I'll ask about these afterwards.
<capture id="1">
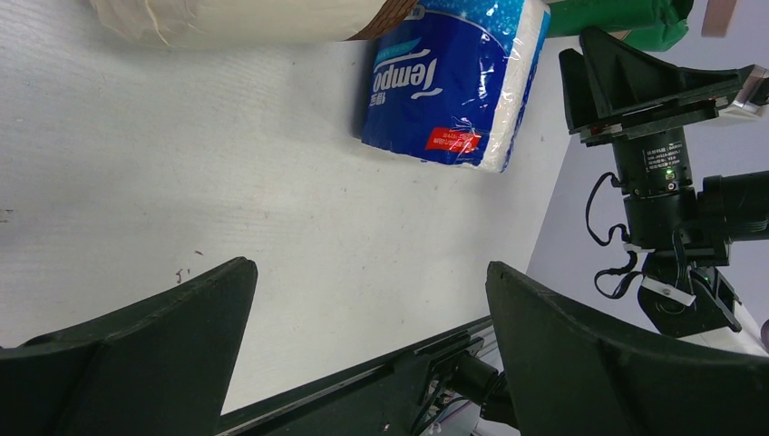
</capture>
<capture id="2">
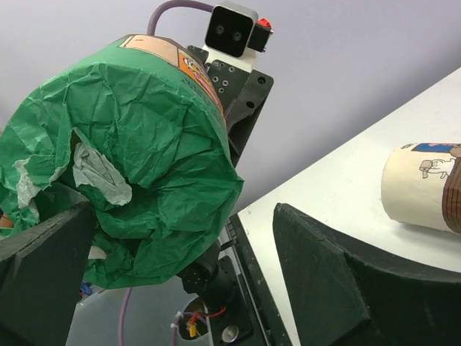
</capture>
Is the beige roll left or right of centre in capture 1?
left
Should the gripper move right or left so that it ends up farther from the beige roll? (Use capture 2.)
left
